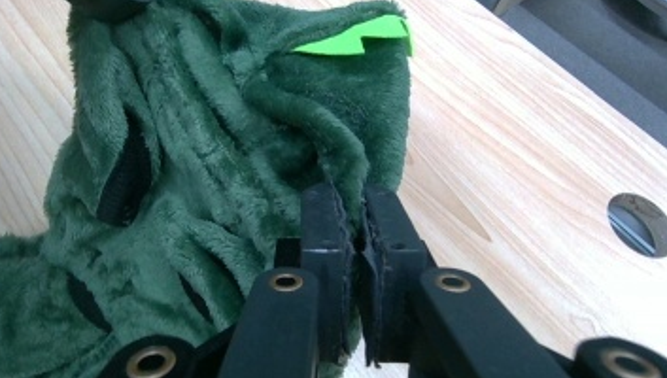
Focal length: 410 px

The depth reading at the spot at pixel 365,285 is nine centimetres.
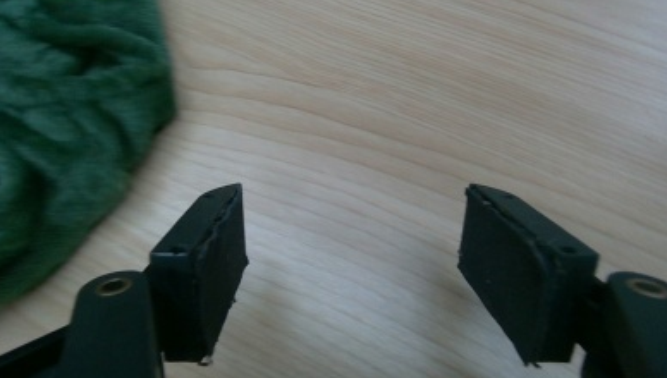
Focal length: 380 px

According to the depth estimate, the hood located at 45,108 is fourteen centimetres from the camera.
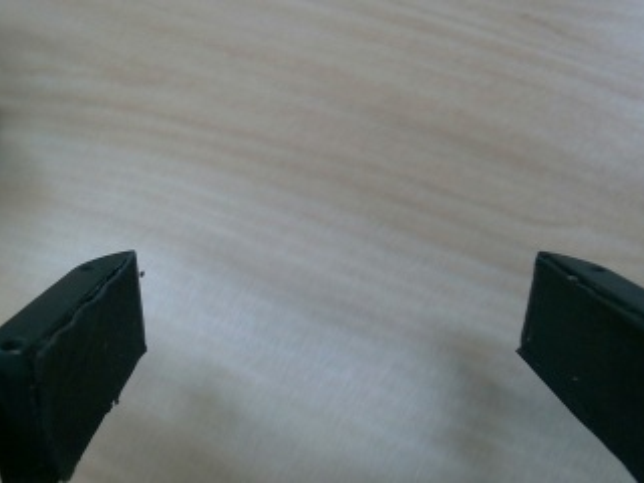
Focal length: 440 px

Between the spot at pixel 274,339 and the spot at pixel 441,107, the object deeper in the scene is the spot at pixel 441,107.
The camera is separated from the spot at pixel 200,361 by twelve centimetres.
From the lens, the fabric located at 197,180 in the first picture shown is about fourteen centimetres away.
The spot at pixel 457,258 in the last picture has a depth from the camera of thirteen centimetres.
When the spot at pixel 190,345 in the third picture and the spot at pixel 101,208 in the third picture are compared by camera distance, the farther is the spot at pixel 101,208 in the third picture.
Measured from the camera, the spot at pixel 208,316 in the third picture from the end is fourteen centimetres away.
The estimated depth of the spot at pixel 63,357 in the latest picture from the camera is six centimetres.
